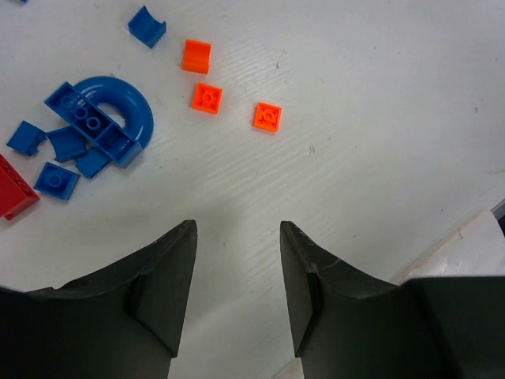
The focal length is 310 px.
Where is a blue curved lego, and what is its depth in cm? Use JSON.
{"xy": [147, 31], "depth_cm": 18.3}
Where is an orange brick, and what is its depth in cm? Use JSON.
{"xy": [207, 95], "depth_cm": 19.1}
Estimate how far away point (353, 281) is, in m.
0.07
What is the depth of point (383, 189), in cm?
22.0
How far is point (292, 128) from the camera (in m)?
0.21
